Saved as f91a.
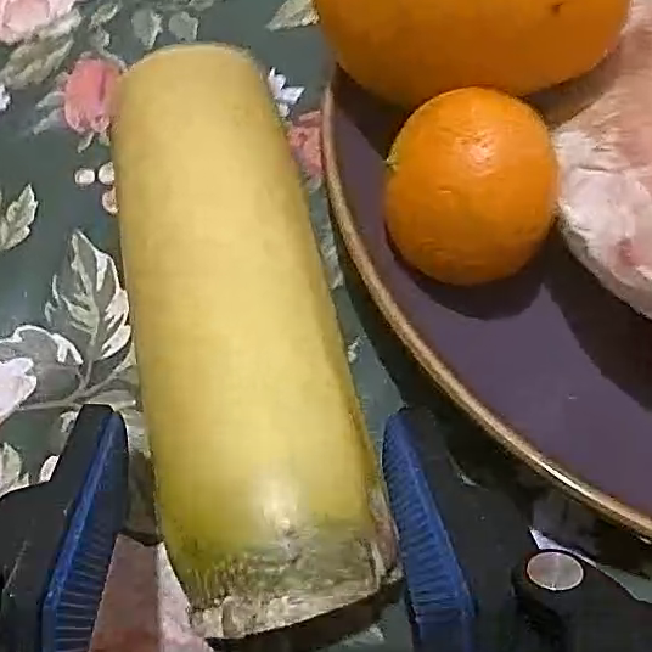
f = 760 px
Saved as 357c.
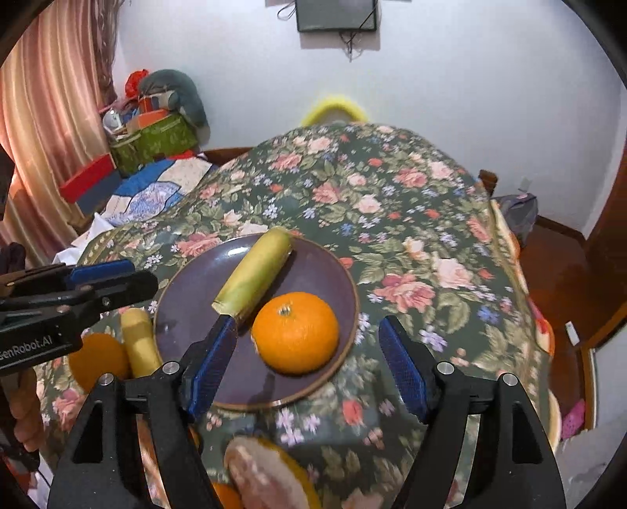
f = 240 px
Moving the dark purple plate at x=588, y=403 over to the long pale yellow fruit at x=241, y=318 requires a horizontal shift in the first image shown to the left.
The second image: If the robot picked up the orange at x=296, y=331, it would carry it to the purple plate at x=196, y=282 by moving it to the left in the frame.
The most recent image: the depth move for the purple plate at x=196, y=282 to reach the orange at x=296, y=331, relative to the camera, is closer
